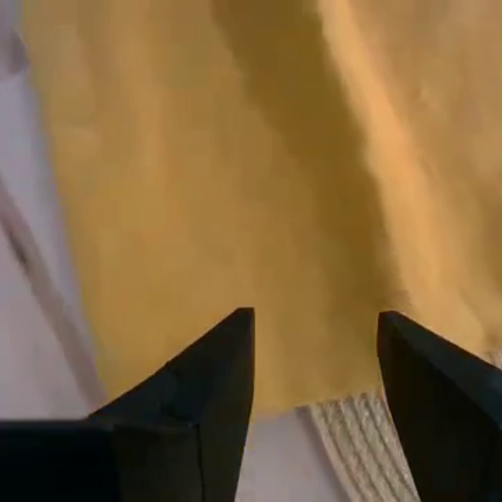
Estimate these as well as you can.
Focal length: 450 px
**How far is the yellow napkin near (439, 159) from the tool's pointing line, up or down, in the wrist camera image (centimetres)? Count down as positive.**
-3.0

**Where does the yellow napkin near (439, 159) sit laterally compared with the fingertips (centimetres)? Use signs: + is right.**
4.9

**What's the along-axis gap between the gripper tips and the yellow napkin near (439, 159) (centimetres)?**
7.0

